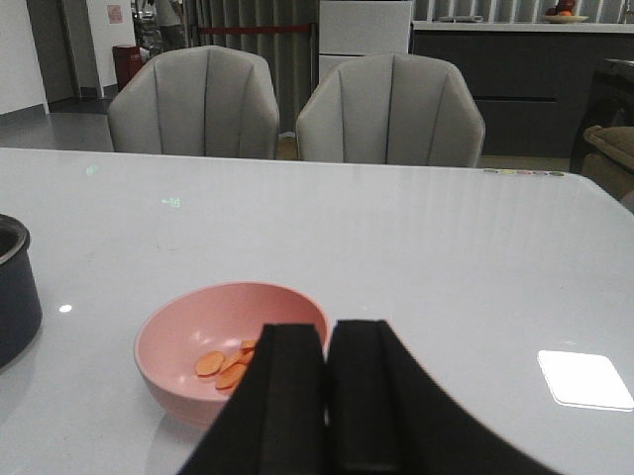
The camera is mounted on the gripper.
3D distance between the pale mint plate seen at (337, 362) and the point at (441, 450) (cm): not in frame
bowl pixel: (229, 346)
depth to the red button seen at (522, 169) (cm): not found
